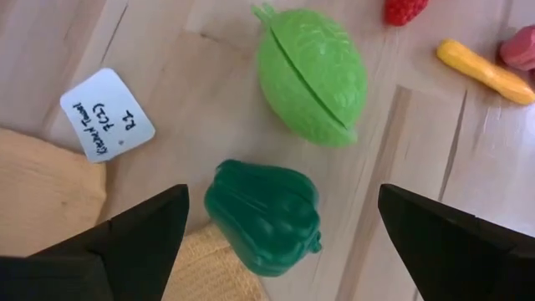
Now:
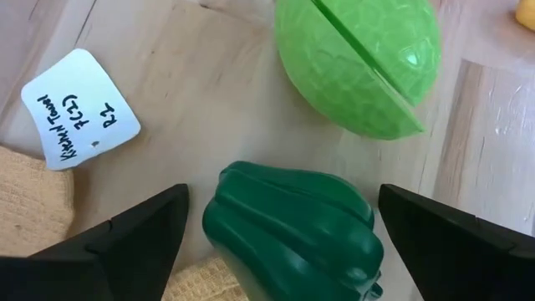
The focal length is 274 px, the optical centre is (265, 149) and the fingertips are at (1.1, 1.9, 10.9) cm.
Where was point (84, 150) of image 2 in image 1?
[113, 147]
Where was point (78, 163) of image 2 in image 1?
[109, 158]
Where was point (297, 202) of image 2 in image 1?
[268, 188]
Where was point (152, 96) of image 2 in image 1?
[162, 106]
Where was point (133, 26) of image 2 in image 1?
[147, 50]
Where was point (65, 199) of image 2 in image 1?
[100, 184]
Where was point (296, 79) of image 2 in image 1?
[271, 101]
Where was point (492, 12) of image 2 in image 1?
[421, 50]
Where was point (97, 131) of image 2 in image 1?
[121, 133]
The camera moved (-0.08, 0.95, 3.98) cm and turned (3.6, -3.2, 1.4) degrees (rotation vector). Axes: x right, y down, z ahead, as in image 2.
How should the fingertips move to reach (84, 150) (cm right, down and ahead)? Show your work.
Same point in image 1: (113, 147)
Lens distortion: small
With the camera's turn undone = (113, 147) rotated by (-3.6, 3.2, -1.4) degrees = (132, 167)
Disparity in x = 132 - 84 = 48 px
Pixels from centre = 132 - 265 = -133 px
Depth = (focal length · move right - pixels from centre · move ahead) / disparity = (274 · (-0.08) - (-133) · 3.98) / 48 = (-21.92 - (-529.34)) / 48 = 507.42 / 48 = 10.6 cm
Right of the camera = (x - centre x) · depth / focal length = (84 - 265) · 10.6 / 274 = -7.0 cm
Down from the camera = (y - centre y) · depth / focal length = (150 - 149) · 10.6 / 274 = 0.0 cm
Offset = (right, down, depth) - fingertips = (-7.0, 0.0, 10.6) - (1.1, 1.9, 10.9) = (-8.1, -1.9, -0.3) cm
Would closing now pinch that exact spot? no
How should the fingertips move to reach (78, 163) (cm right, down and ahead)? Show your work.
Same point in image 1: (109, 158)
Lens distortion: small
With the camera's turn undone = (109, 158) rotated by (-3.6, 3.2, -1.4) degrees = (128, 178)
Disparity in x = 128 - 78 = 50 px
Pixels from centre = 128 - 265 = -137 px
Depth = (focal length · move right - pixels from centre · move ahead) / disparity = (274 · (-0.08) - (-137) · 3.98) / 50 = (-21.92 - (-545.26)) / 50 = 523.34 / 50 = 10.5 cm
Right of the camera = (x - centre x) · depth / focal length = (78 - 265) · 10.5 / 274 = -7.2 cm
Down from the camera = (y - centre y) · depth / focal length = (163 - 149) · 10.5 / 274 = 0.5 cm
Offset = (right, down, depth) - fingertips = (-7.2, 0.5, 10.5) - (1.1, 1.9, 10.9) = (-8.3, -1.4, -0.4) cm
Would closing now pinch that exact spot? no
